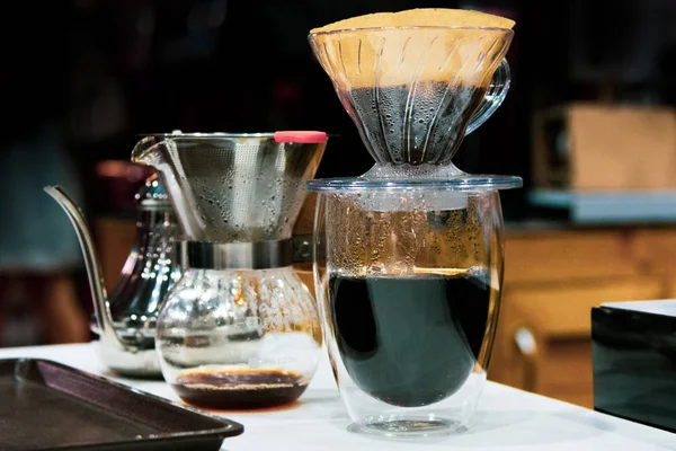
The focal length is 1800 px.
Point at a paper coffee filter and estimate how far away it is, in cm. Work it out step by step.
Pixel: (420, 19)
Edges: (310, 31), (510, 19)
Apparent size = sqrt((510 - 310)^2 + (31 - 19)^2) = 200 px
Actual size: about 11.3 cm
Distance from the camera = focal length * actual size / apparent size = 1800 * 11.3 / 200 = 101.7 cm
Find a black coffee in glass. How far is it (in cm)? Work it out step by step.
Pixel: (410, 333)
Edges: (336, 335), (485, 332)
Apparent size = sqrt((485 - 336)^2 + (335 - 332)^2) = 149 px
Actual size: about 8.3 cm
Distance from the camera = focal length * actual size / apparent size = 1800 * 8.3 / 149 = 100.3 cm
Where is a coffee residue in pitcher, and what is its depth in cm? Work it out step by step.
Pixel: (240, 388)
Edges: (174, 389), (307, 387)
Apparent size = sqrt((307 - 174)^2 + (389 - 387)^2) = 133 px
Actual size: about 8.0 cm
Distance from the camera = focal length * actual size / apparent size = 1800 * 8.0 / 133 = 108.3 cm
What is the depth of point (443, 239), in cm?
99.7
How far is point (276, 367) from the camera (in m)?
1.092
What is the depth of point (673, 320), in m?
1.017
